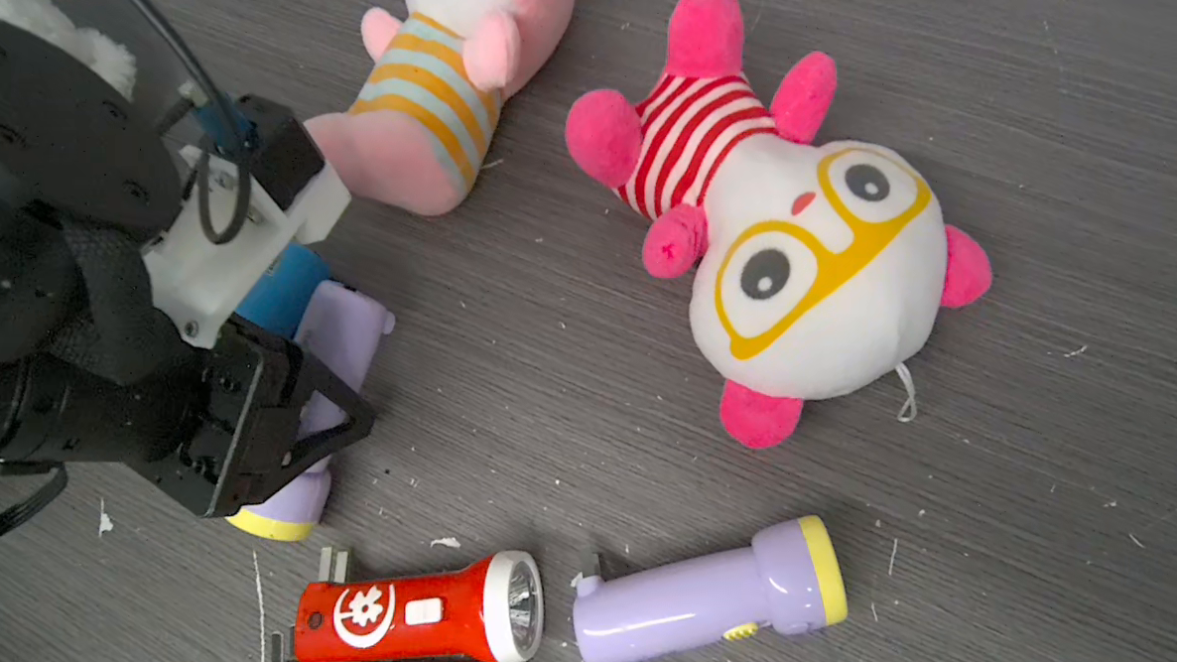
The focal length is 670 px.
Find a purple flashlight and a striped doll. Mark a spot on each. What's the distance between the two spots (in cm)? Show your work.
Purple flashlight: pixel (714, 596), depth ≈ 29.0 cm
Striped doll: pixel (807, 228), depth ≈ 28.0 cm
Difference in the image plane ≈ 15.2 cm
Depth difference = 29.0 - 28.0 = 1.0 cm
Distance = √(difference in the image plane² + depth difference²) = √(15.2² + 1.0²) = 15.2 cm
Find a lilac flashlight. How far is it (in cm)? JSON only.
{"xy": [343, 324], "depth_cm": 34.0}
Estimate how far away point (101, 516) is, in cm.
38.2
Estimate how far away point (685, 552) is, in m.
0.332
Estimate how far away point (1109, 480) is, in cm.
31.7
